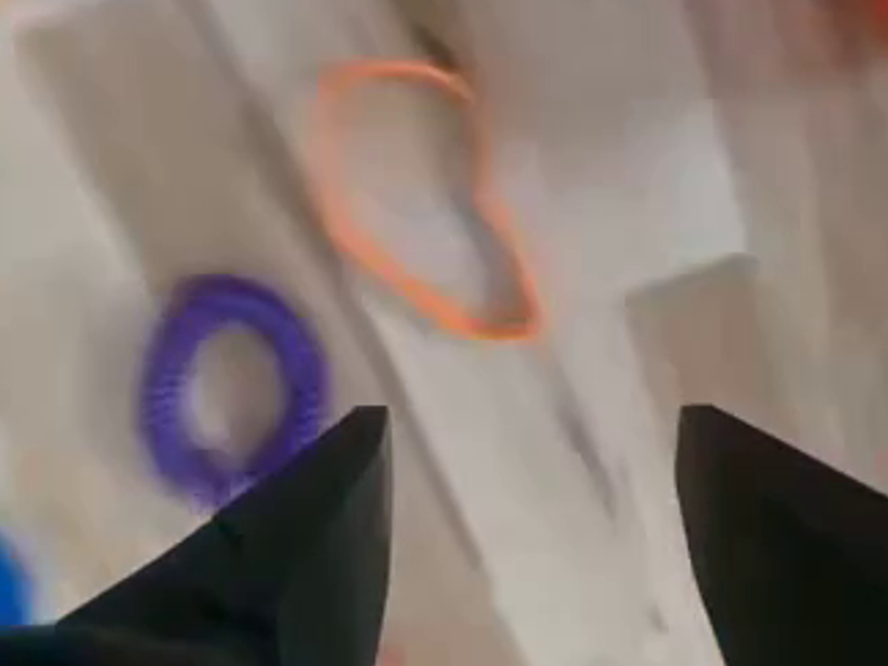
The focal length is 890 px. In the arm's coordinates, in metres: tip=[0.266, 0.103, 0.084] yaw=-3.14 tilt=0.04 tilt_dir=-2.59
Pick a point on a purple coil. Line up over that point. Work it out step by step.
Purple coil: pixel (220, 300)
Where the gripper would land: (499, 222)
Error right in the picture ~ -0.062 m
Error up in the picture ~ -0.016 m
Picture right, in the arm's axes = (cos(yaw), sin(yaw)) = (cos(-3.14), sin(-3.14)) = (-1.000, -0.002)
Picture up, in the arm's axes = (-sin(yaw), cos(yaw)) = (0.002, -1.000)
Move = error right * picture right + error up * picture up = -0.062 * (-1.000, -0.002) + (-0.016) * (0.002, -1.000) = (0.062, 0.016) m
Target = tip + move = (0.266, 0.103) + (0.062, 0.016) = (0.328, 0.119) m
Length of the move = sqrt(0.062**2 + 0.016**2) = 0.064 m
Already lined up (within 0.02 m)? 0.064 >= 0.02, so no
